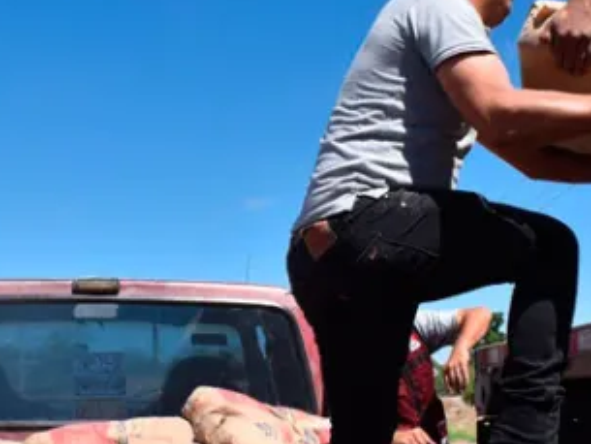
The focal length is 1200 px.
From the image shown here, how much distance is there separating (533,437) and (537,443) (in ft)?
0.05

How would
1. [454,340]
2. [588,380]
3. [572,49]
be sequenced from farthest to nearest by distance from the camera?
1. [454,340]
2. [588,380]
3. [572,49]

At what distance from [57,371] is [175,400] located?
432mm

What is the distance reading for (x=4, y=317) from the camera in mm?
4219

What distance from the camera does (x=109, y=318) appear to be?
4.26 meters

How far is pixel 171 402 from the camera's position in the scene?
426cm

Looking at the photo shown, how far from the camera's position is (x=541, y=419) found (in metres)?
2.73

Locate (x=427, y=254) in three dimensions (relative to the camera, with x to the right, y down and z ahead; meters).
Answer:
(0.30, 0.08, 2.75)

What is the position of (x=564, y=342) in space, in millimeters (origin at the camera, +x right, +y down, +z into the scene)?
(641, 286, 2869)

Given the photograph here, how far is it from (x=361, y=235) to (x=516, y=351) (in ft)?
1.50

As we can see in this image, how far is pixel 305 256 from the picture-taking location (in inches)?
118

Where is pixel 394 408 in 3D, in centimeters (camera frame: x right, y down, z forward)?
(25, 47, 301)

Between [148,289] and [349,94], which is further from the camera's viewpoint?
[148,289]

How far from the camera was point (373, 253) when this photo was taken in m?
2.74

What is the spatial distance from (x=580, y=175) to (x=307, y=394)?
1.65 meters

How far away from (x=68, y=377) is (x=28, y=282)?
37cm

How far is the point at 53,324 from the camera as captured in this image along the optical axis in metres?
4.23

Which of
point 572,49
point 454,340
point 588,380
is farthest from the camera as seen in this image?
point 454,340

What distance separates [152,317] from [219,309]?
25 cm

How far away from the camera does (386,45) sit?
2.96 m

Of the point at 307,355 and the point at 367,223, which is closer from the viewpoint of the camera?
the point at 367,223

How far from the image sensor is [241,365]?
436 cm

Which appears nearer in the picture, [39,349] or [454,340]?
[39,349]
